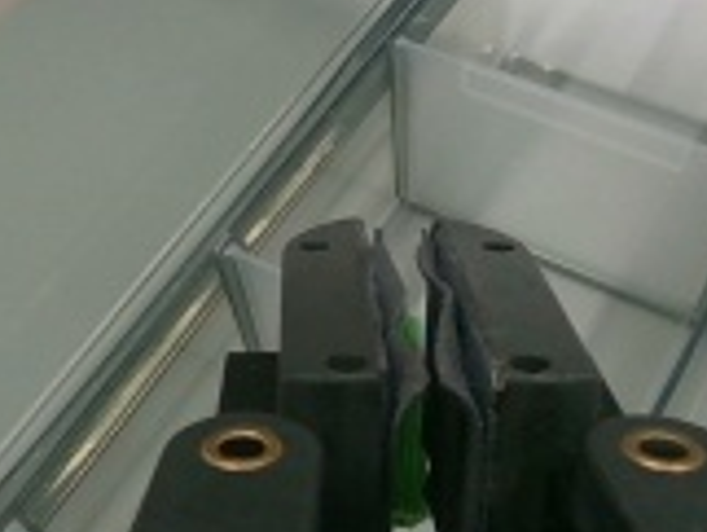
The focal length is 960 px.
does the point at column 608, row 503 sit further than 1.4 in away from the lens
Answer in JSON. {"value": true}
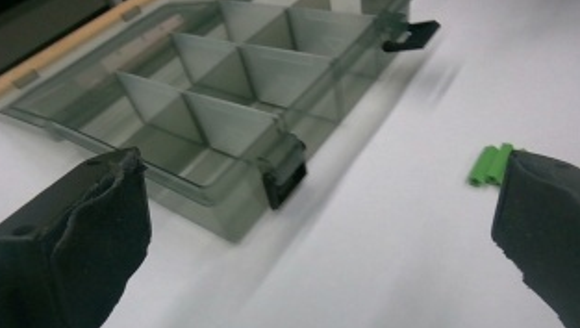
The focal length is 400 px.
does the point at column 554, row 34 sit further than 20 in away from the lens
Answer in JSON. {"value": false}
